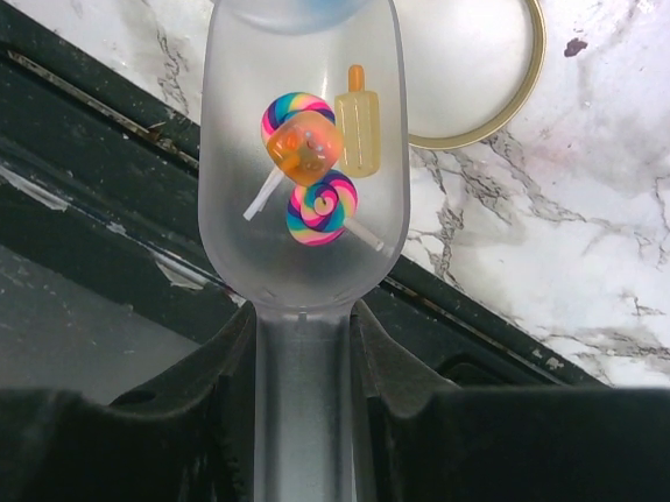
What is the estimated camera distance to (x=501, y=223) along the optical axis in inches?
10.44

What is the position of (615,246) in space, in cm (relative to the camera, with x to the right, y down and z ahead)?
(16.5, -0.3, 26.8)

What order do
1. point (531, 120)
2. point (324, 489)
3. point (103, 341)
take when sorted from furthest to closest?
point (103, 341) > point (531, 120) > point (324, 489)

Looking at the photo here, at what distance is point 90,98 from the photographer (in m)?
0.244

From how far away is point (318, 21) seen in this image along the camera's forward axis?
0.127 m

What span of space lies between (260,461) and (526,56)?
20.5cm

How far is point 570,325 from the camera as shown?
30.6 centimetres

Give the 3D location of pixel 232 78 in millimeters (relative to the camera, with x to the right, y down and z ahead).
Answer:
(-29, -49, 127)

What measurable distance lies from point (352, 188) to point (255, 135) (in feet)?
0.101

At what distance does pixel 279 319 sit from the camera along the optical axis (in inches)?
4.69

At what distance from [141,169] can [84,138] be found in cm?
3.5

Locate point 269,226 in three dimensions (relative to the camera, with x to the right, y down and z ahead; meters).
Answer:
(-0.017, -0.007, 0.122)

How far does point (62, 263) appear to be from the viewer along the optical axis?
12.00 inches

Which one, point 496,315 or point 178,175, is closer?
point 178,175

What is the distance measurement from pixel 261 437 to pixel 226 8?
11.6 cm

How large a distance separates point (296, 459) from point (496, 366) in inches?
10.02

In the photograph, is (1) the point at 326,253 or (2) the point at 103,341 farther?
(2) the point at 103,341

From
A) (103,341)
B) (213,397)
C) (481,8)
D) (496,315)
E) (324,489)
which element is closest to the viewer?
(213,397)

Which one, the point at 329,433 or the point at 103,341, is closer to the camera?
the point at 329,433

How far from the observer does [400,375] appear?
0.274ft

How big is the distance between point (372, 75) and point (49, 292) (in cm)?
30.1

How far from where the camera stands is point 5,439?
0.103ft

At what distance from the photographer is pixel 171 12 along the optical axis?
21.4 cm
